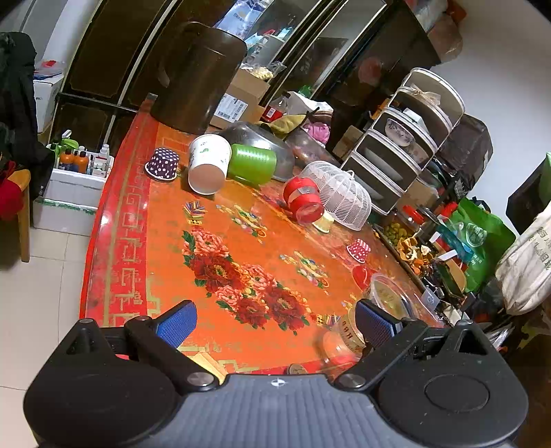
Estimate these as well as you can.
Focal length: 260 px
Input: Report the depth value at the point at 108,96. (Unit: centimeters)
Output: 81.8 cm
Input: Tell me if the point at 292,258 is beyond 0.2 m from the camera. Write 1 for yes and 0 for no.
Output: 1
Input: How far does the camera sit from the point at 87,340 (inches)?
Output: 2.8 in
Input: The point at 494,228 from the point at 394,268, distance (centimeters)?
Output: 70.0 cm
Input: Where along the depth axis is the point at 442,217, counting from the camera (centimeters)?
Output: 105.8 cm
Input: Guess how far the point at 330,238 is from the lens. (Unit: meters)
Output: 0.506 m
